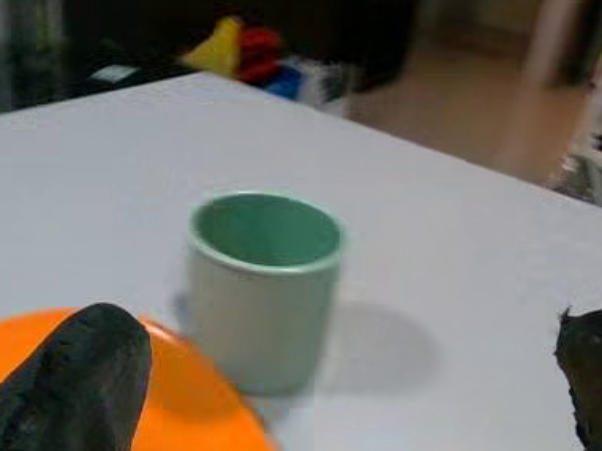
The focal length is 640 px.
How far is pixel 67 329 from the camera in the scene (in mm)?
83

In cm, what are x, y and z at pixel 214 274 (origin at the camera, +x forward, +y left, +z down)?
(28.6, 3.9, 2.2)

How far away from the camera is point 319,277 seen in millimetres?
289

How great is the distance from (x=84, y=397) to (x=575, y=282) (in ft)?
1.489

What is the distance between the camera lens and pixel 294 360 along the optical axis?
308 millimetres

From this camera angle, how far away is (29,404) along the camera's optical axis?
0.217ft

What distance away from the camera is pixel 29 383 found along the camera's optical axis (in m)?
0.069

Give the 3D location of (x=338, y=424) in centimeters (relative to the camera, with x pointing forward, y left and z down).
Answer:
(30.8, -1.9, 9.8)

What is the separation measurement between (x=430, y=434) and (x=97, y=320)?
0.840ft

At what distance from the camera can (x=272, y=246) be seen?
0.349m

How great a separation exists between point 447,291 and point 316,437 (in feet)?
0.548

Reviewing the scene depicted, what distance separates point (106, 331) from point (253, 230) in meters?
0.261

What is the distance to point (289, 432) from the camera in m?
0.300

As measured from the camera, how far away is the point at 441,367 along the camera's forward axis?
1.165 ft

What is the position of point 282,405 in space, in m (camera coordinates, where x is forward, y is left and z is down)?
(0.314, 0.009, 0.091)

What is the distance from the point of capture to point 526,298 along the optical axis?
43.5 centimetres
